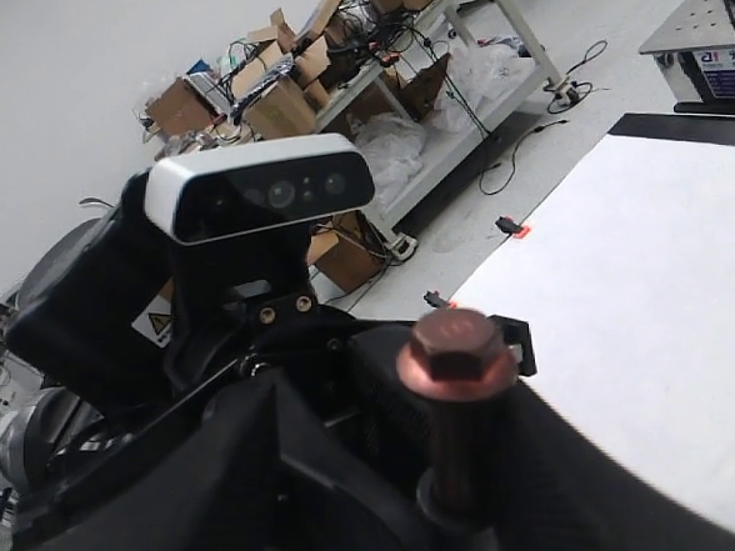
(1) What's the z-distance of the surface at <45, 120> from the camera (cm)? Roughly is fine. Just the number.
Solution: 410
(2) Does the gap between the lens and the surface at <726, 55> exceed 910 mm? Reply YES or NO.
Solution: NO.
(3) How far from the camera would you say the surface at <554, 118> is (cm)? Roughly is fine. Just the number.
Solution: 269
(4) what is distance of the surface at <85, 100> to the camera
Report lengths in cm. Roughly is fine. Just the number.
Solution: 415
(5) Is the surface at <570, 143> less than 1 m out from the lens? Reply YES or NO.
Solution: NO.
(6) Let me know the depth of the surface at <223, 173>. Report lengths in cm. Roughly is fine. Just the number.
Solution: 17
